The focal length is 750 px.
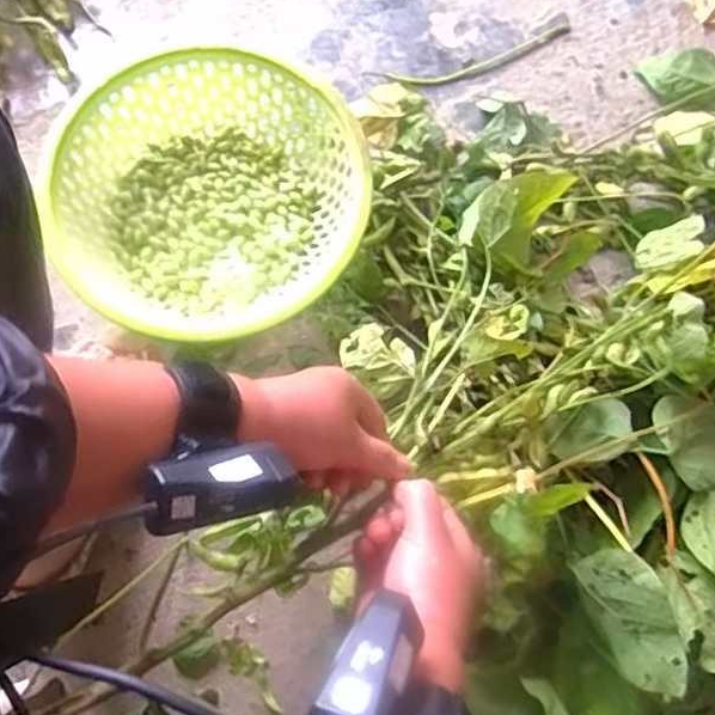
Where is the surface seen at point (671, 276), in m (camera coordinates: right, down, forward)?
(0.257, -0.066, 0.611)

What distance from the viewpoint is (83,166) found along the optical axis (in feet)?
2.23

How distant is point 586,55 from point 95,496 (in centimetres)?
69.2

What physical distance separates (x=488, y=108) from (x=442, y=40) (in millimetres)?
96

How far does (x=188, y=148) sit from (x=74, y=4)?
220 mm

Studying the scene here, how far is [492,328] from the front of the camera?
565 millimetres

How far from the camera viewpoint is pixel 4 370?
28.3cm

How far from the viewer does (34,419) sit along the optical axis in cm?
27.9

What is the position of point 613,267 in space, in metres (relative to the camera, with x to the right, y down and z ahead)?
(0.250, -0.088, 0.729)

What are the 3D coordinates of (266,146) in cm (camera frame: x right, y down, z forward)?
(-9.1, -20.9, 74.1)

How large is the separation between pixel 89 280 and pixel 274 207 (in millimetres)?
188

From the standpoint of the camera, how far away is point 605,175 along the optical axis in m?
0.71

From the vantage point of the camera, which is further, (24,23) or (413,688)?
(24,23)

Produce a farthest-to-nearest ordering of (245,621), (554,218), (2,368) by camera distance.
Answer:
(554,218) → (245,621) → (2,368)

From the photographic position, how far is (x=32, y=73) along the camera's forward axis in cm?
77.2

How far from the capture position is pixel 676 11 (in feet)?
2.65

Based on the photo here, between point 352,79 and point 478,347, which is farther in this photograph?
point 352,79

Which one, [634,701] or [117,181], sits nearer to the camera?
[634,701]

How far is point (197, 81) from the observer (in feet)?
2.30

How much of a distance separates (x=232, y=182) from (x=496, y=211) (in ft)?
0.91

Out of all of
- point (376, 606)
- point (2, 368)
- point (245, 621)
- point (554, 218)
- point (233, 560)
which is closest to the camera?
point (2, 368)

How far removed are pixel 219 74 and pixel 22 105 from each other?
22.5 cm

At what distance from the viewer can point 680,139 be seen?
750mm
